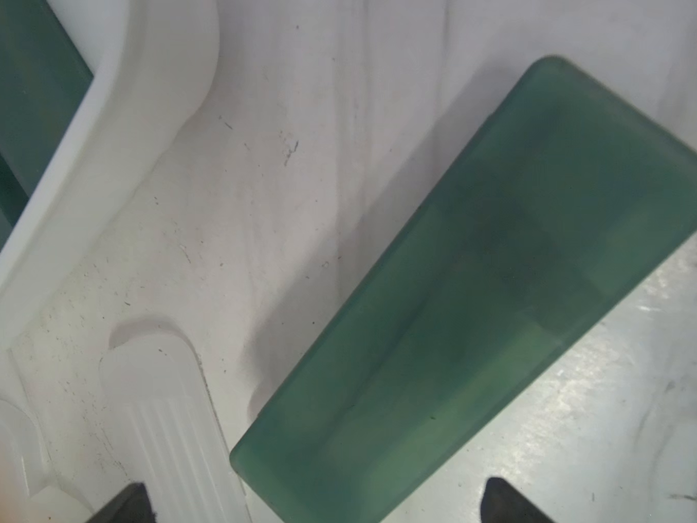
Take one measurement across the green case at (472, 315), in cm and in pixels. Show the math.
Physical size ≈ 6.8 cm
Endpoints: (396, 237), (534, 378)
Size in pixels = √((534 - 396)² + (378 - 237)²) = 197 px
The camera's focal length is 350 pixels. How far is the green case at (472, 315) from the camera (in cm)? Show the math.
Depth = focal length · physical size / size in pixels = 350 · 6.8 / 197 = 12.1 cm
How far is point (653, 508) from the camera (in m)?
0.15
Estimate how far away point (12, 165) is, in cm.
20.8
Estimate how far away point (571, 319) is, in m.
0.12
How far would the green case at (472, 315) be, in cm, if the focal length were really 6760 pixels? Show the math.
Depth = focal length · physical size / size in pixels = 6760 · 6.8 / 197 = 233.3 cm
